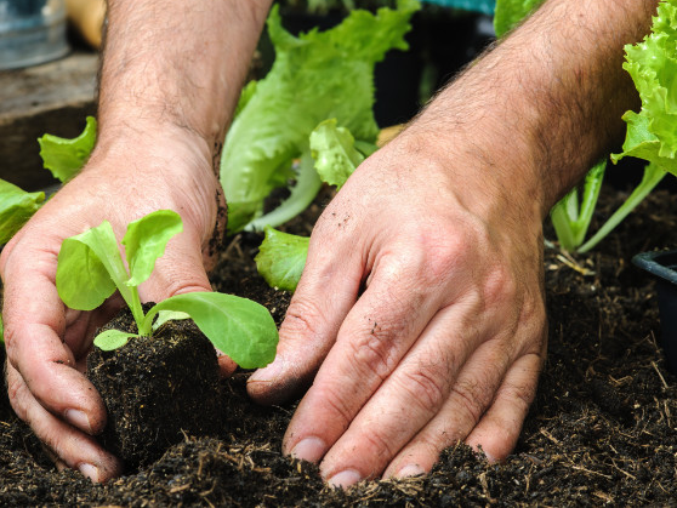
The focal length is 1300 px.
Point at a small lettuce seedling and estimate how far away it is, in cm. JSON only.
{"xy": [141, 251], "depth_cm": 50.5}
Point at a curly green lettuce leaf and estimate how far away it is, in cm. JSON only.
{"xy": [305, 101], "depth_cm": 79.3}
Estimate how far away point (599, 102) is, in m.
0.619
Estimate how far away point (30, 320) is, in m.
0.523
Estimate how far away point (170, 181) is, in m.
0.585
